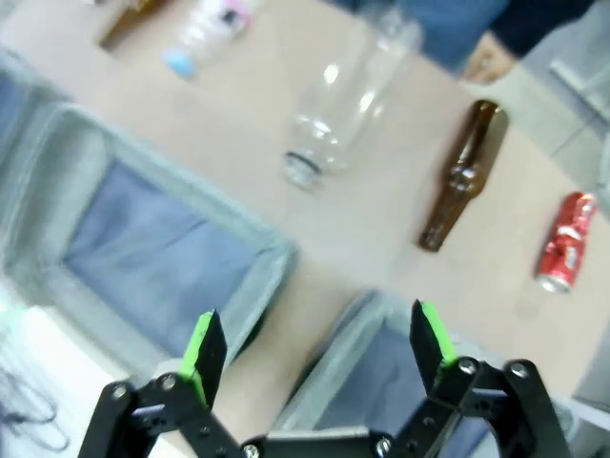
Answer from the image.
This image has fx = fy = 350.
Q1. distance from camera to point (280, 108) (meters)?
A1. 0.390 meters

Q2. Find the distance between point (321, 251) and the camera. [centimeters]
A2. 37.6 centimeters

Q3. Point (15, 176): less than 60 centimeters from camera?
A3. yes

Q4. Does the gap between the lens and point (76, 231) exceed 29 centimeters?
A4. yes

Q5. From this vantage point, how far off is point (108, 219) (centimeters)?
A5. 37.3 centimeters

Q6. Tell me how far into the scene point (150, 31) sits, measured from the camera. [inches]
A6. 15.9 inches

